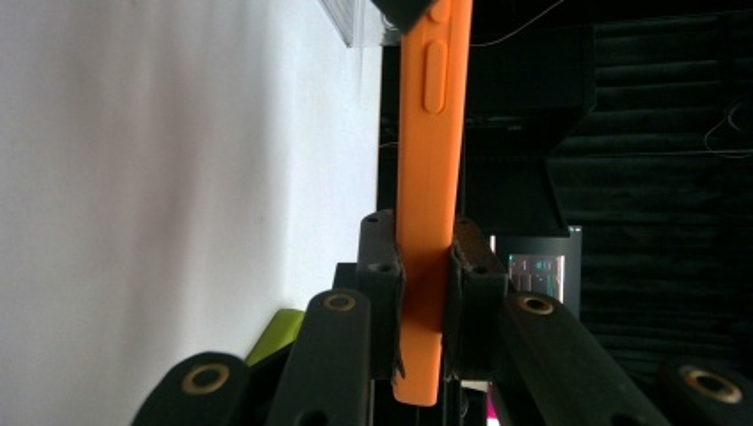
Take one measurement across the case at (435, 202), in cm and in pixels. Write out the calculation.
Physical size: about 1.2 cm
Opposite edges: (397, 200), (456, 204)
Size in pixels = sqrt((456 - 397)^2 + (204 - 200)^2) = 59 px
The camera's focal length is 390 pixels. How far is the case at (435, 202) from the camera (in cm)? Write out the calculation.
Distance = focal length * physical size / size in pixels = 390 * 1.2 / 59 = 7.9 cm
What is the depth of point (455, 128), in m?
0.076
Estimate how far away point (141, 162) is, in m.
0.127
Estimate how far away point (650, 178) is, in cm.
202.5
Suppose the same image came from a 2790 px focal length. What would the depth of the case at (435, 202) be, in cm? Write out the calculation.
Distance = focal length * physical size / size in pixels = 2790 * 1.2 / 59 = 56.7 cm
